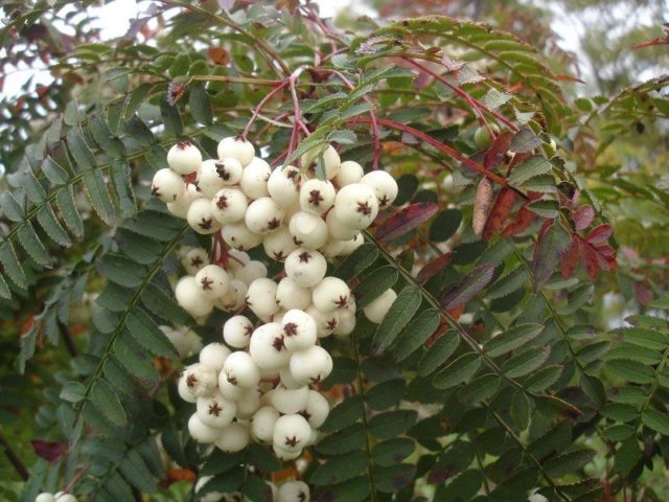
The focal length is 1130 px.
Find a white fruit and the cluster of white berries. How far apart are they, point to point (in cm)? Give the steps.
White fruit: at (356, 206), depth ≈ 24.7 cm
Cluster of white berries: at (283, 304), depth ≈ 26.0 cm
Difference in the image plane ≈ 2.8 cm
Depth difference = 26.0 - 24.7 = 1.3 cm
Distance = √(difference in the image plane² + depth difference²) = √(2.8² + 1.3²) = 3.1 cm
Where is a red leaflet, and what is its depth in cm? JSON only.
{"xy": [406, 220], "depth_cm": 27.4}
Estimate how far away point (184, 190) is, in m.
0.274
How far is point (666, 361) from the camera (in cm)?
28.8
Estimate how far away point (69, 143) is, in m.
0.294
